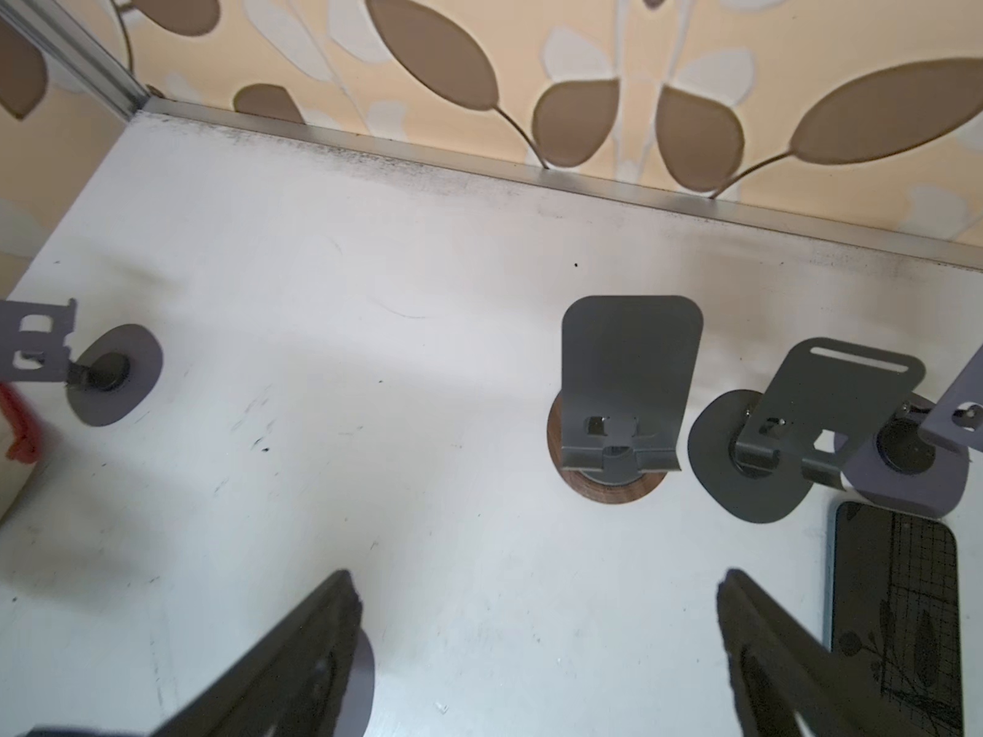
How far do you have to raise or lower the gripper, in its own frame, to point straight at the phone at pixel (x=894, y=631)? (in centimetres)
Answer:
16.5cm down
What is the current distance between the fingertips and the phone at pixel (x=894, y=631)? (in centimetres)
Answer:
~28.9cm
